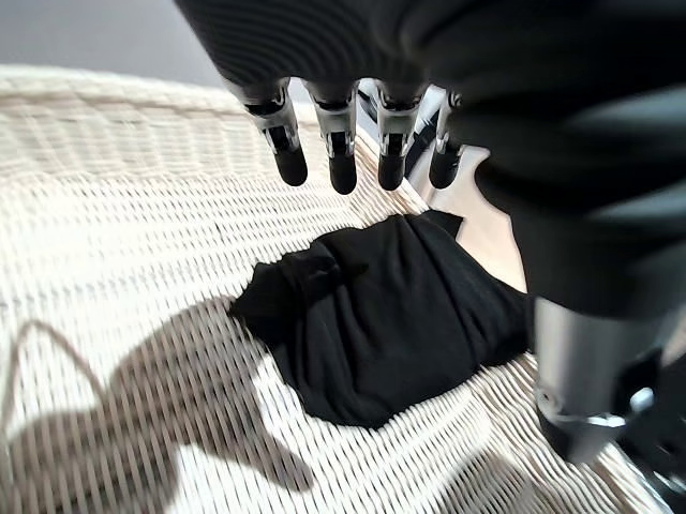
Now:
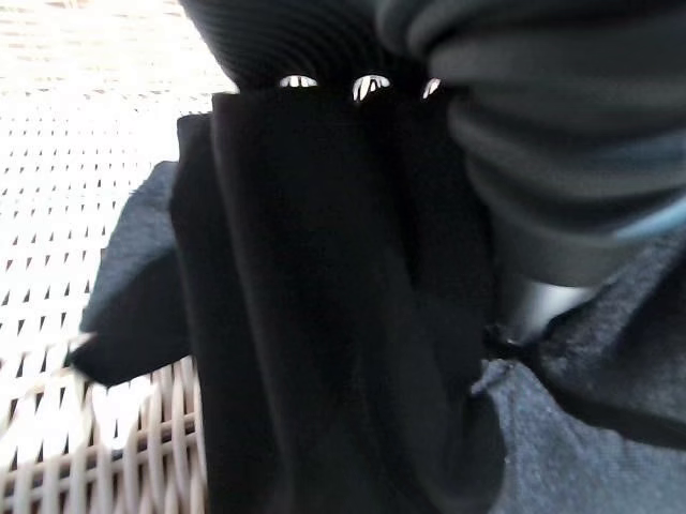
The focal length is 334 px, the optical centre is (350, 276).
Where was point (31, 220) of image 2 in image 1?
[126, 297]
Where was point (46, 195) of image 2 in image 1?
[130, 278]
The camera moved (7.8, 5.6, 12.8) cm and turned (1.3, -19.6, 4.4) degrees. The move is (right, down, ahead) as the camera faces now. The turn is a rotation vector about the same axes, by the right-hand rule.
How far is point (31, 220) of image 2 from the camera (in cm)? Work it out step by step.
Same point in image 1: (126, 297)
Lens distortion: small
Without the rotation = (126, 297) rotated by (-1.3, 19.6, -4.4) degrees = (267, 312)
Parallax in x = 267 - 31 = 236 px
Pixels from centre = 267 - 350 = -83 px
Depth = (focal length * move right - pixels from centre * move ahead) / parallax = (334 * 7.8 - (-83) * 12.8) / 236 = (2605.2 - (-1062.4)) / 236 = 3667.6 / 236 = 15.5 cm
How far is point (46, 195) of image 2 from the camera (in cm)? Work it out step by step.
Same point in image 1: (130, 278)
Lens distortion: small
Without the rotation = (130, 278) rotated by (-1.3, 19.6, -4.4) degrees = (269, 295)
Parallax in x = 269 - 46 = 223 px
Pixels from centre = 269 - 350 = -81 px
Depth = (focal length * move right - pixels from centre * move ahead) / parallax = (334 * 7.8 - (-81) * 12.8) / 223 = (2605.2 - (-1036.8)) / 223 = 3642 / 223 = 16.3 cm
